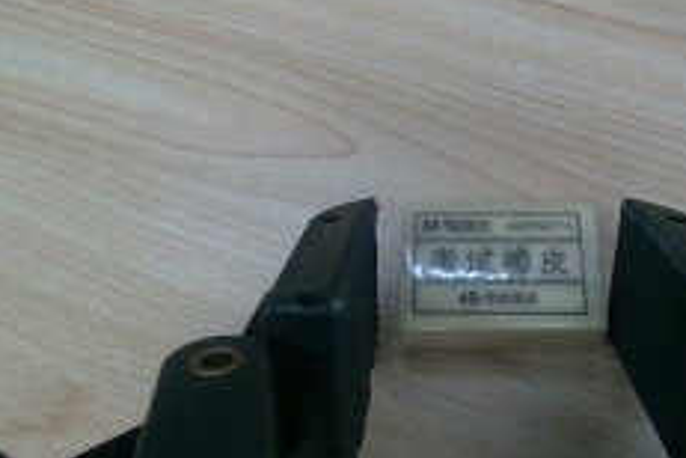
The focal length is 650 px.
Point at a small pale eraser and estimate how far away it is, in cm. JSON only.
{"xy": [500, 260], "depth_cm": 10.3}
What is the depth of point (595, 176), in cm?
12.4
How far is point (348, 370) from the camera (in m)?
0.075
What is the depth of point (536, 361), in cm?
10.8
